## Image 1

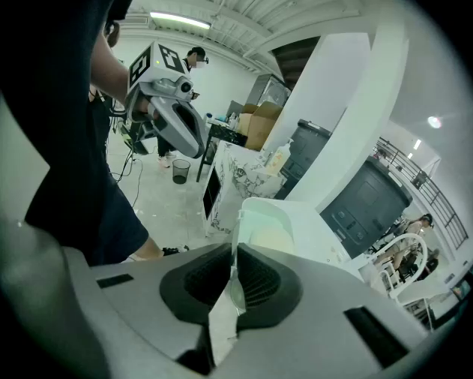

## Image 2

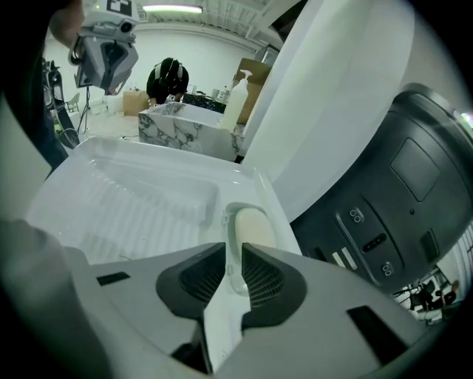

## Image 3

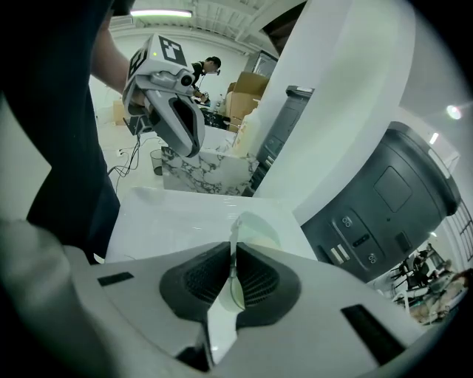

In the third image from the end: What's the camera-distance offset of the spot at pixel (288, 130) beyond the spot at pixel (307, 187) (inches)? roughly 21.9 inches
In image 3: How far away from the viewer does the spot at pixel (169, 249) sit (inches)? roughly 7.3 inches
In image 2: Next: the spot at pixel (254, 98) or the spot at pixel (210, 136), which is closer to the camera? the spot at pixel (210, 136)
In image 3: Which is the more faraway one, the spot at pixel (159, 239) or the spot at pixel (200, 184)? the spot at pixel (200, 184)
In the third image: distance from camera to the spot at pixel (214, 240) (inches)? roughly 9.5 inches
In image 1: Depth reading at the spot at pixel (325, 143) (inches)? roughly 32.5 inches
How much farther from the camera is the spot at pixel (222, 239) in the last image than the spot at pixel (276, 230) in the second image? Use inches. 3.3 inches
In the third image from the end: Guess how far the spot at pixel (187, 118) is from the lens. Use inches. roughly 6.3 inches
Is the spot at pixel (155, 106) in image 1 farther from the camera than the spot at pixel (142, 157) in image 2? nope
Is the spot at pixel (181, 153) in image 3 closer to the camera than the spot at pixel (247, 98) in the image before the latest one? yep
